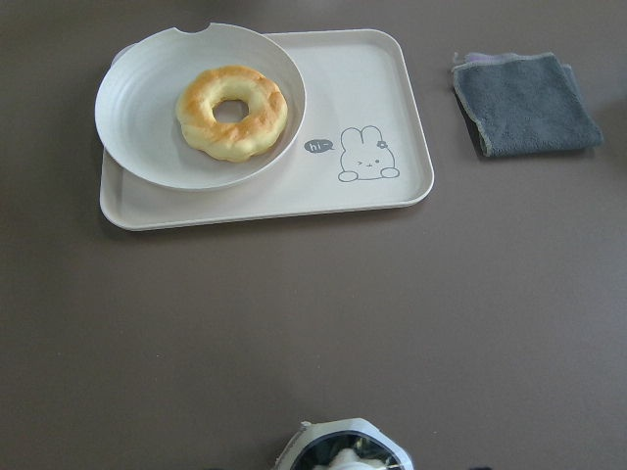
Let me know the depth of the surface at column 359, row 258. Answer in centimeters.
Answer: 40.5 centimeters.
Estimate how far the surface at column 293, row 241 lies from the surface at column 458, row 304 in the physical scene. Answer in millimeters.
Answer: 153 millimeters.
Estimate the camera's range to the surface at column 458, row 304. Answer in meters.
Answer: 0.392 meters.
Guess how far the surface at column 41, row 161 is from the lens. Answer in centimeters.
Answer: 43.5 centimeters.
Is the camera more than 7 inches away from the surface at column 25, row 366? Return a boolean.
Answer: True
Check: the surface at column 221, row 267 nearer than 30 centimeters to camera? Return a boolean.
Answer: False
